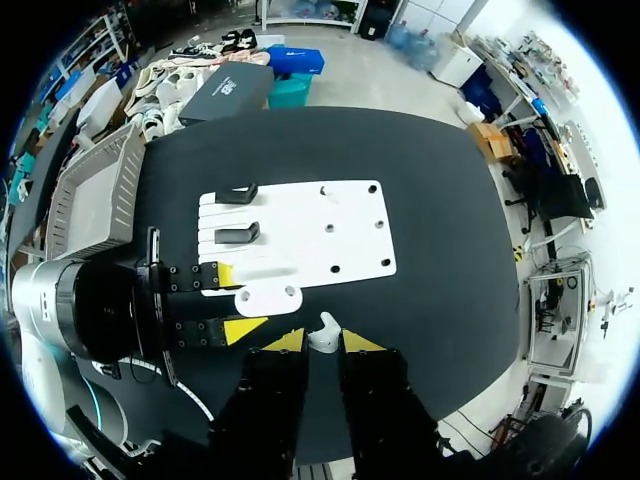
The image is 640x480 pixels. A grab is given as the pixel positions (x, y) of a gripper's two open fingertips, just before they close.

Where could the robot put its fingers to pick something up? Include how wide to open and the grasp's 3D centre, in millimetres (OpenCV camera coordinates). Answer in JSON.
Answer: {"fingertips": [[213, 247], [268, 228]], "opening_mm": 85, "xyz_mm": [-119, -19, 281]}

